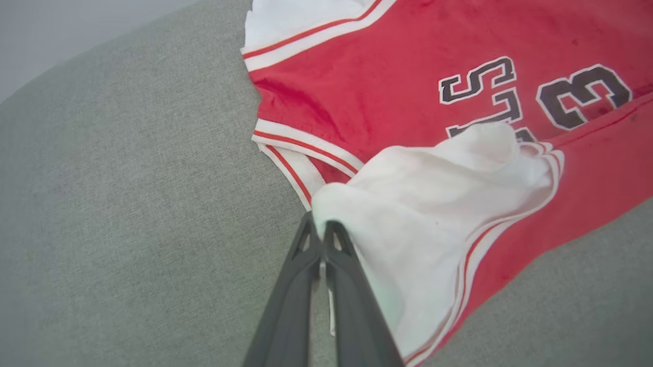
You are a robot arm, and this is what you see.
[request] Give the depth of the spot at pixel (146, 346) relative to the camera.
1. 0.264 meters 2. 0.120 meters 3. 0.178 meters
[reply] 3
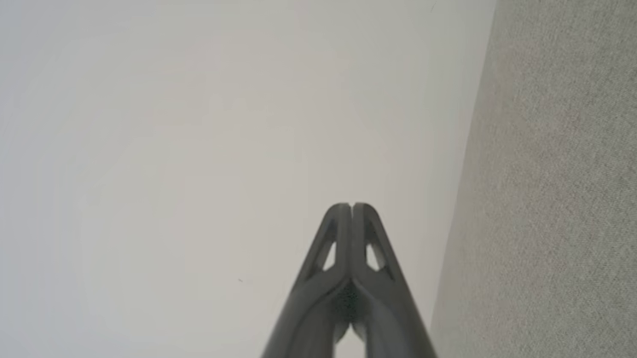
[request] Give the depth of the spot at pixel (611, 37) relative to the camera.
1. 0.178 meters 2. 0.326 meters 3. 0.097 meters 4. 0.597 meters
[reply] 1
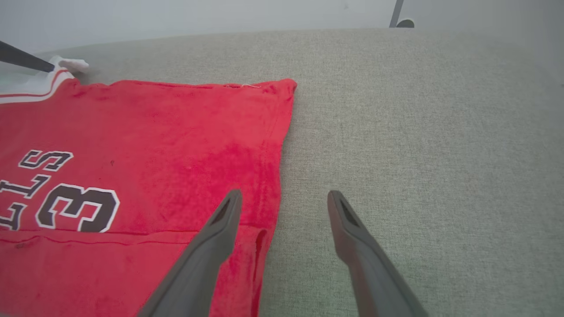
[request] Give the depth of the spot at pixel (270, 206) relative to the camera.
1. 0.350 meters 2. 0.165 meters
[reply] 2
